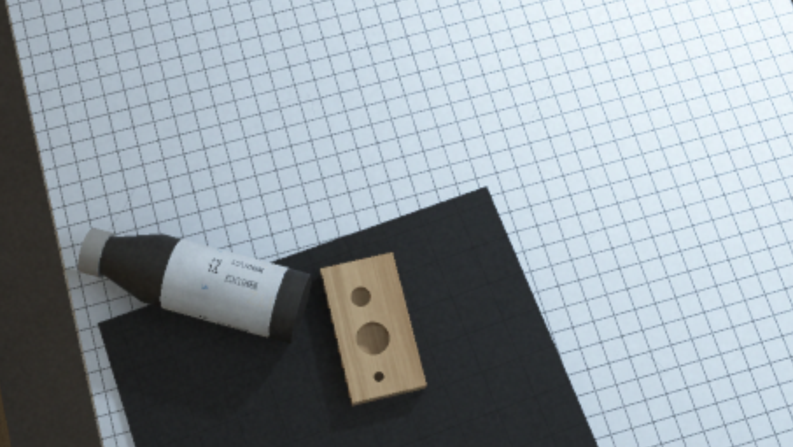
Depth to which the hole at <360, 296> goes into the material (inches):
0.3
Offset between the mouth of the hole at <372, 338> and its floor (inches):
0.4
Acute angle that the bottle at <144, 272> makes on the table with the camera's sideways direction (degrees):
15
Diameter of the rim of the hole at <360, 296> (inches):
0.5
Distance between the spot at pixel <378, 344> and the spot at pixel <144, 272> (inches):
6.2
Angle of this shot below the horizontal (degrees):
73
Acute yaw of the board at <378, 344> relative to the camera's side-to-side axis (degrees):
76
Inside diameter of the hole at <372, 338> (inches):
0.8
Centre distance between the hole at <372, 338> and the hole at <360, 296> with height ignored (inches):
1.1
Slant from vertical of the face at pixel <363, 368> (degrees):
89
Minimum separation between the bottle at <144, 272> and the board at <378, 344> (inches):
0.3
